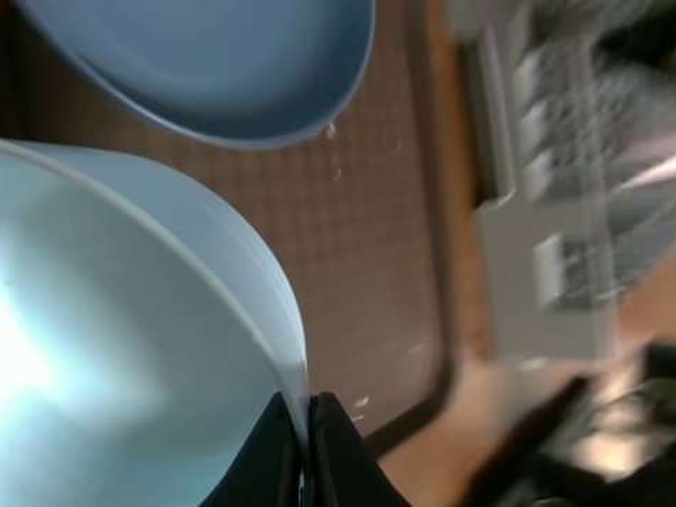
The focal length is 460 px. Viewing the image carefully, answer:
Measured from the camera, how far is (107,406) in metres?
0.137

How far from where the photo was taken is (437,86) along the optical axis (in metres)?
0.402

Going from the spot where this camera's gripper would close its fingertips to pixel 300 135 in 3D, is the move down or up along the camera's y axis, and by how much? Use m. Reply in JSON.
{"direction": "up", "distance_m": 0.094}

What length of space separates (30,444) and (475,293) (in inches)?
15.25

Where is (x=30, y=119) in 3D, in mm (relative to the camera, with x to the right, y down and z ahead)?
(-134, -59, 187)

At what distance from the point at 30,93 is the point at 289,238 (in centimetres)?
15.7

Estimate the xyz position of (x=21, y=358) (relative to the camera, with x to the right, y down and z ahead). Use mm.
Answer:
(-96, 32, 130)

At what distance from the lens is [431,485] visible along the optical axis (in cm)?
39.6

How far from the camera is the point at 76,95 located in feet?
0.658

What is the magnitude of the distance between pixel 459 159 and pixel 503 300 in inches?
5.40

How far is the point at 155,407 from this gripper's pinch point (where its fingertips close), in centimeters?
6.6

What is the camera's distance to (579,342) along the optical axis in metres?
0.404

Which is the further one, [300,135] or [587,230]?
[587,230]

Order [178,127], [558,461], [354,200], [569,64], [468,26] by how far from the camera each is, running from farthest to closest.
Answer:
[558,461] → [468,26] → [569,64] → [354,200] → [178,127]

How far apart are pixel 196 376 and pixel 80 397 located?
39 mm

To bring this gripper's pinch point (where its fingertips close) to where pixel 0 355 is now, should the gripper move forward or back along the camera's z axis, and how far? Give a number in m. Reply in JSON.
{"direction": "forward", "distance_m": 0.032}

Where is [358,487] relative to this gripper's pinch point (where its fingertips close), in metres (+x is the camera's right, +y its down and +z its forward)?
(0.012, -0.004, -0.037)

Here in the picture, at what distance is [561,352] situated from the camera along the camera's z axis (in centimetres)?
41.7

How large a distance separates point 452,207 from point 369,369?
0.166 meters

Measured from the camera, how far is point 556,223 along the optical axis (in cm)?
39.4

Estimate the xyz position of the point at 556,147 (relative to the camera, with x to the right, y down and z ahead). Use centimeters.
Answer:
(17.4, -8.5, 38.1)

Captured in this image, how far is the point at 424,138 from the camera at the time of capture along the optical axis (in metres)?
0.386

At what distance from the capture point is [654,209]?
25.62 inches

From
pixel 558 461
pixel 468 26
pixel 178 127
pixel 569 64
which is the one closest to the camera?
pixel 178 127

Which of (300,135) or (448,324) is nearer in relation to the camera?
(300,135)

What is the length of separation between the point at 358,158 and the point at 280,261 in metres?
0.102
